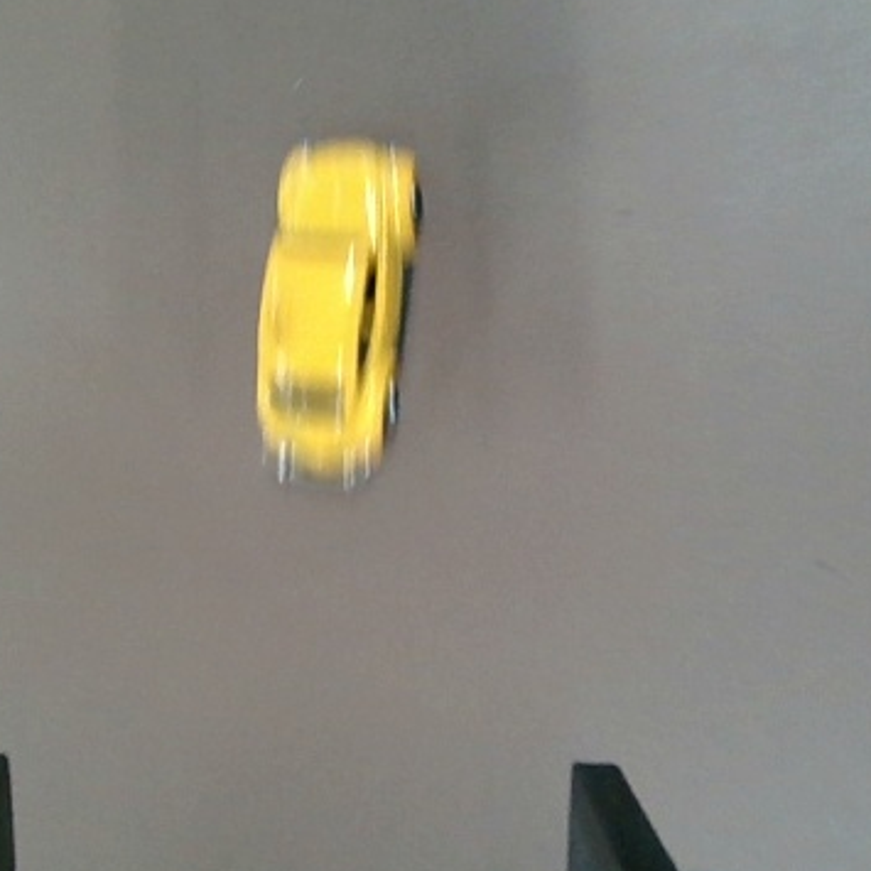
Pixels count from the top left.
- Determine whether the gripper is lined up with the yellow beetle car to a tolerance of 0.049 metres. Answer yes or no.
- no
